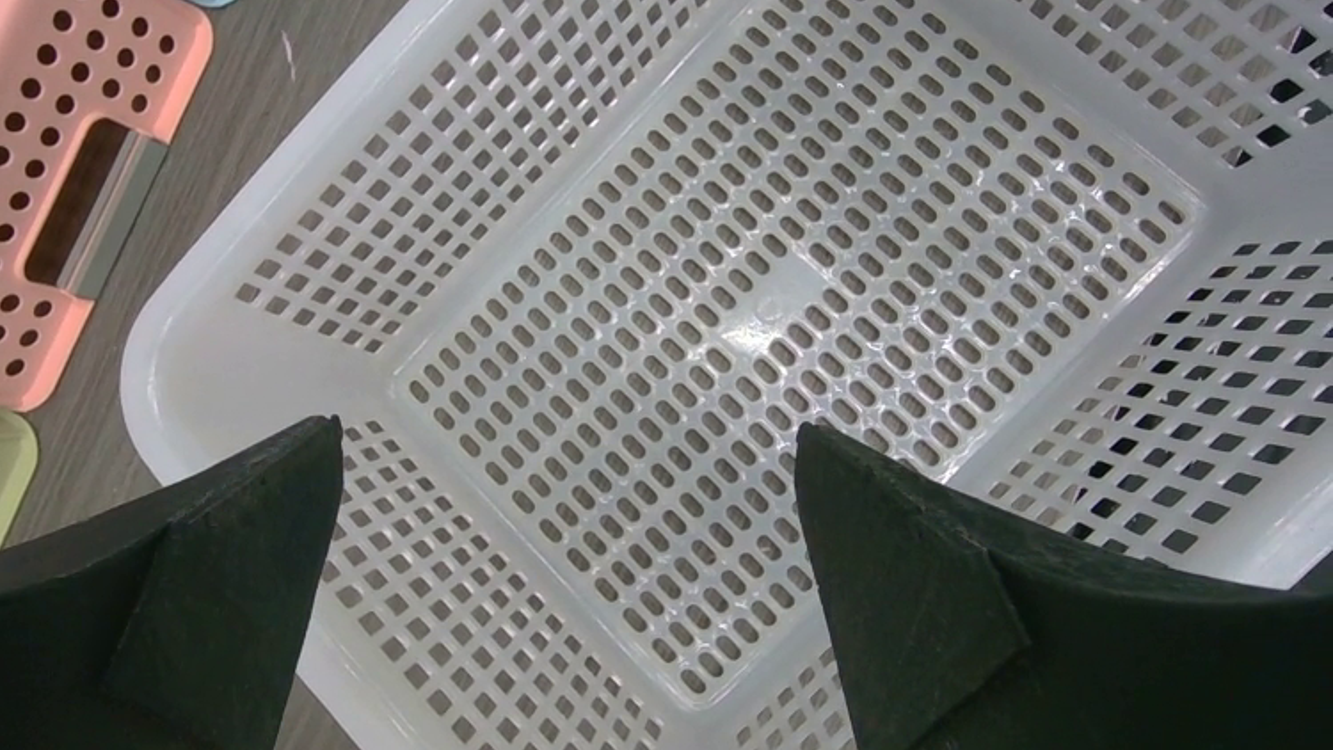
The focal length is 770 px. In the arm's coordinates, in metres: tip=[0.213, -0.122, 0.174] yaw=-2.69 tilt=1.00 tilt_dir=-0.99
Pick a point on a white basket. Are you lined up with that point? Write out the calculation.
White basket: pixel (738, 176)
Going straight down, the gripper lands at: (651, 440)
Offset right in the image ≈ 0.037 m
Offset up in the image ≈ 0.106 m
Image right, in the arm's axes = (cos(yaw), sin(yaw)) = (cos(-2.69), sin(-2.69)) = (-0.900, -0.436)
Image up, in the arm's axes = (-sin(yaw), cos(yaw)) = (0.436, -0.900)
Move = offset right · image right + offset up · image up = 0.037 · (-0.900, -0.436) + 0.106 · (0.436, -0.900) = (0.013, -0.112) m
Goal = tip + move = (0.213, -0.122) + (0.013, -0.112) = (0.226, -0.234) m
Distance to move = √(0.013² + (-0.112)²) = 0.113 m
Lined up (within 0.02 m)? 0.113 ≥ 0.02, so no
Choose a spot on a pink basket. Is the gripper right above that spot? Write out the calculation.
Pink basket: pixel (0, 43)
Going straight down, the gripper lands at: (651, 440)
Offset right in the image ≈ -0.229 m
Offset up in the image ≈ 0.146 m
Image right, in the arm's axes = (cos(yaw), sin(yaw)) = (cos(-2.69), sin(-2.69)) = (-0.900, -0.436)
Image up, in the arm's axes = (-sin(yaw), cos(yaw)) = (0.436, -0.900)
Move = offset right · image right + offset up · image up = -0.229 · (-0.900, -0.436) + 0.146 · (0.436, -0.900) = (0.270, -0.032) m
Goal = tip + move = (0.213, -0.122) + (0.270, -0.032) = (0.483, -0.154) m
Distance to move = √(0.270² + (-0.032)²) = 0.272 m
Lined up (within 0.02 m)? 0.272 ≥ 0.02, so no
